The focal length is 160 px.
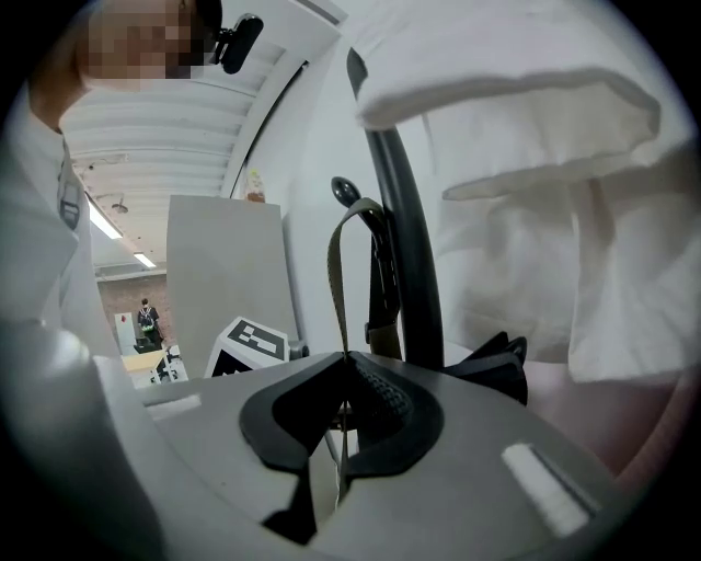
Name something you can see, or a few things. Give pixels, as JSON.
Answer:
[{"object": "olive strap", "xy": [337, 288]}]

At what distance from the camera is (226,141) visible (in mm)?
983
